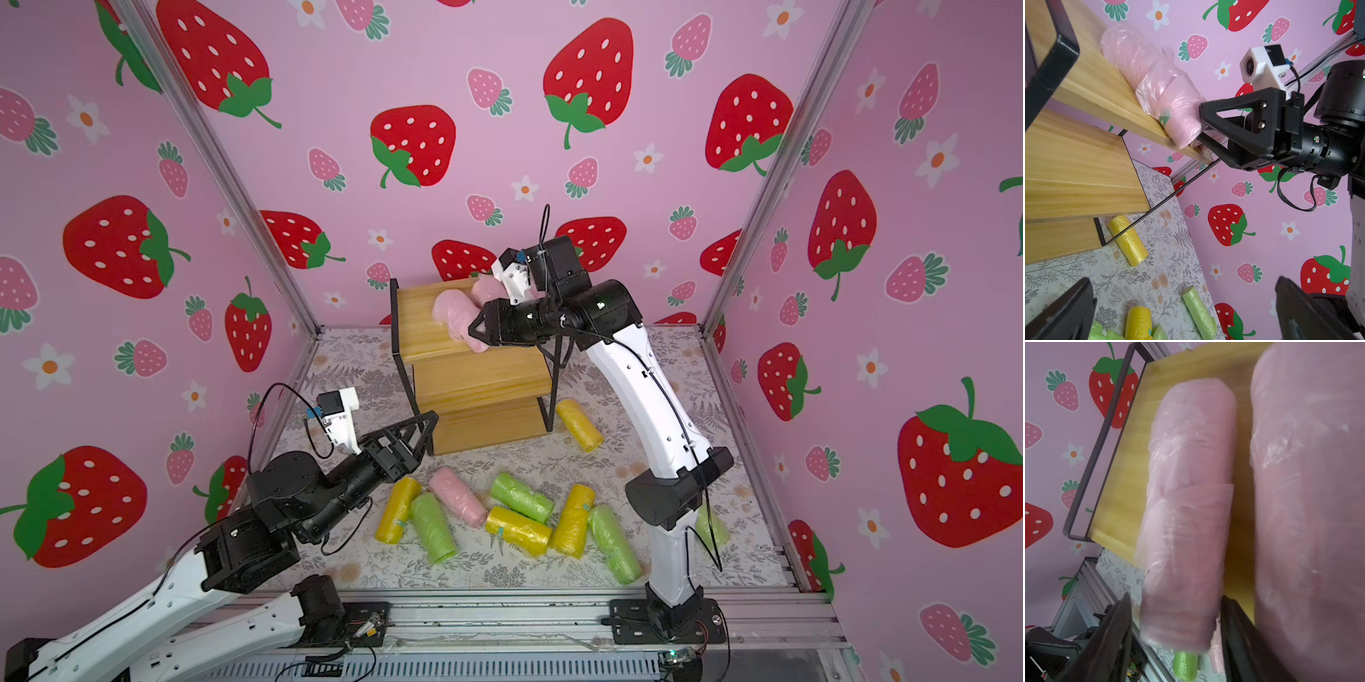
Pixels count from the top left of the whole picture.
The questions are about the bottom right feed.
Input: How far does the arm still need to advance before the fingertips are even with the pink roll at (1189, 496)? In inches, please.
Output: around 1.4in
